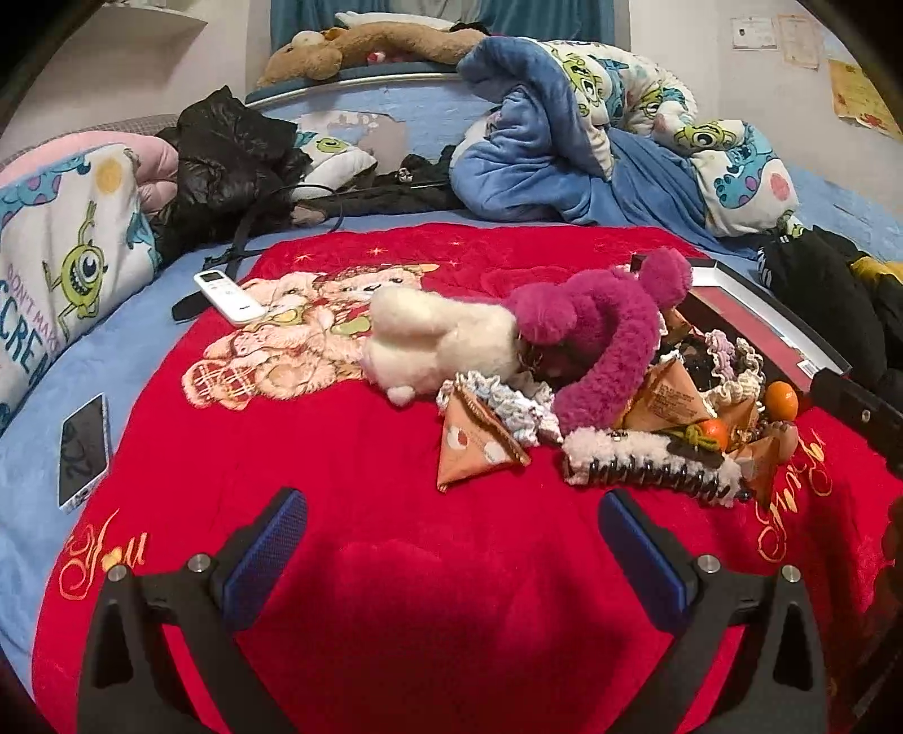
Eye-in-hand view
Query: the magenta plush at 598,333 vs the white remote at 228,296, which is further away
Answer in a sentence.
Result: Between the magenta plush at 598,333 and the white remote at 228,296, the one lying at greater depth is the white remote.
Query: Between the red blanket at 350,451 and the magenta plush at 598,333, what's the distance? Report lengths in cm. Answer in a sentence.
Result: The estimated distance from the magenta plush at 598,333 to the red blanket at 350,451 is 16.8cm.
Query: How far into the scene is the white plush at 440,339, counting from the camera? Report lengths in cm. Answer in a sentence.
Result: From the lens, the white plush at 440,339 is about 20.1cm away.
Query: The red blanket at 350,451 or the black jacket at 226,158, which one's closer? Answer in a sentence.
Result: The black jacket at 226,158 and the red blanket at 350,451 differ in depth, and the closer of them is the red blanket.
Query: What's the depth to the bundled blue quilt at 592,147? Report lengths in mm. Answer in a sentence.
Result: The distance from the camera to the bundled blue quilt at 592,147 is 641mm.
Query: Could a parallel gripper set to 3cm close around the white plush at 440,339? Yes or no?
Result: no
